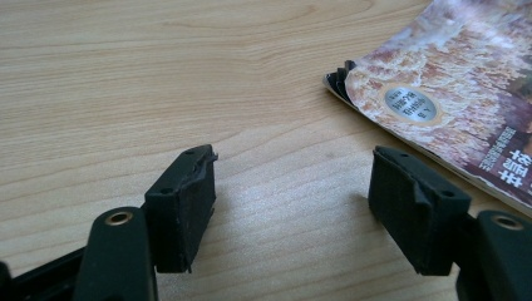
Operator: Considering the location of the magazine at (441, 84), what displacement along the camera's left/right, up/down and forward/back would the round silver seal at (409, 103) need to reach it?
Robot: 2.0 centimeters right / 1.1 centimeters up / 0.7 centimeters forward.
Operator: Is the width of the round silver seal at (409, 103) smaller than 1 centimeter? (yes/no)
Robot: No.
